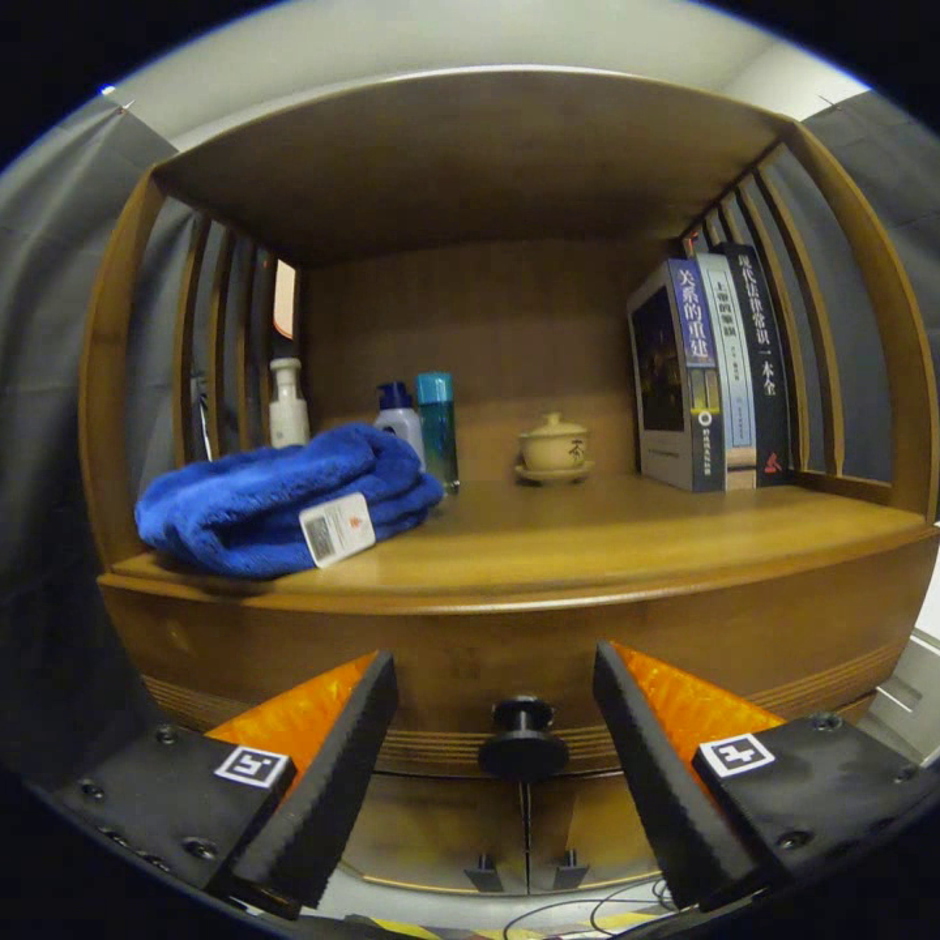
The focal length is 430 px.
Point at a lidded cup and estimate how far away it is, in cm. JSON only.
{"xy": [554, 448], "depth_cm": 45.2}
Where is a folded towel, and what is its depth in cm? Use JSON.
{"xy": [285, 503], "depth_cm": 20.7}
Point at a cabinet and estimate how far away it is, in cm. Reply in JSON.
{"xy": [507, 640], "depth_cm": 17.8}
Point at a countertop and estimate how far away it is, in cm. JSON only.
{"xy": [637, 535], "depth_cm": 24.3}
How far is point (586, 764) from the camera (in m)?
0.175
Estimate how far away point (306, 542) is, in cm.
21.8
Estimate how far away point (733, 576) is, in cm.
17.6
